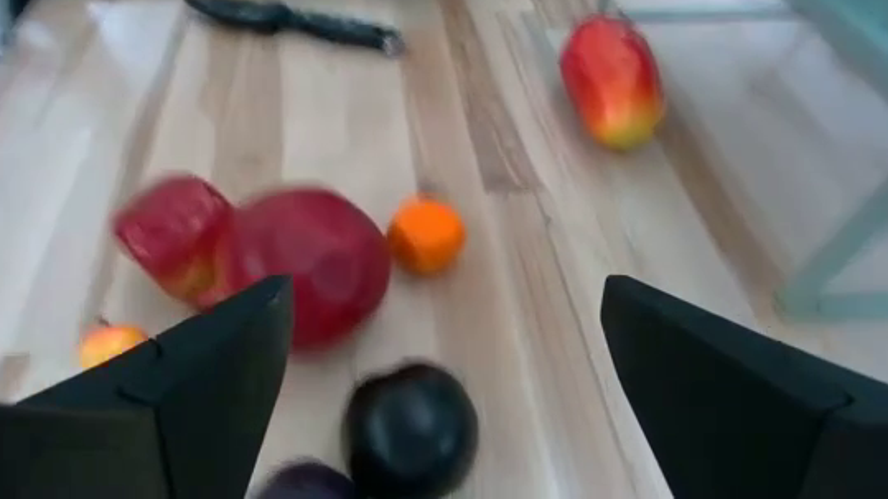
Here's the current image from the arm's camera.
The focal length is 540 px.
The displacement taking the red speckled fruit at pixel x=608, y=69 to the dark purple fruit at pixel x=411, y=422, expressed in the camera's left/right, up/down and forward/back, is 13.3cm to the left, 17.3cm down and 14.4cm back.
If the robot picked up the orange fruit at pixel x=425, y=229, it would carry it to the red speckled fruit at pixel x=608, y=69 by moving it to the right in the frame.
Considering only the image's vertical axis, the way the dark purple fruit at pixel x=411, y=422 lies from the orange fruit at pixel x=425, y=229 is down.
